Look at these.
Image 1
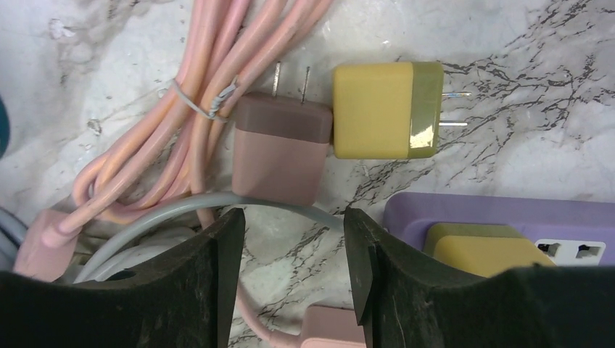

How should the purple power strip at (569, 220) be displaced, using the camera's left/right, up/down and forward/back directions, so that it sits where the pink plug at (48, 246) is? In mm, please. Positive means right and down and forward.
-248, 12, -3
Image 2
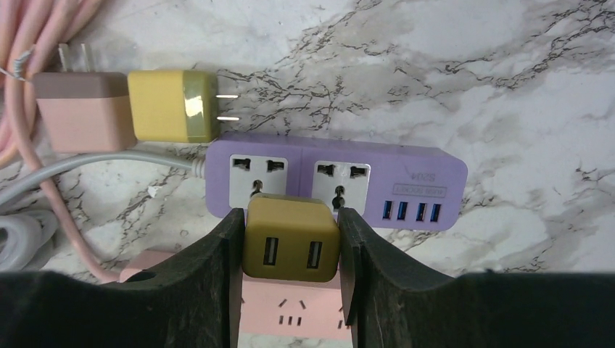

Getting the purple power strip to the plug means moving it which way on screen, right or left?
left
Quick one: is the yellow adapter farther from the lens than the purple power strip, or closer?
closer
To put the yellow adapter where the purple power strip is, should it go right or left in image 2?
right
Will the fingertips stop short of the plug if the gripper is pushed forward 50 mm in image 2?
yes
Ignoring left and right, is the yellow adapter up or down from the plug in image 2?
down
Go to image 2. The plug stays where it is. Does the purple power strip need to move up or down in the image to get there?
up
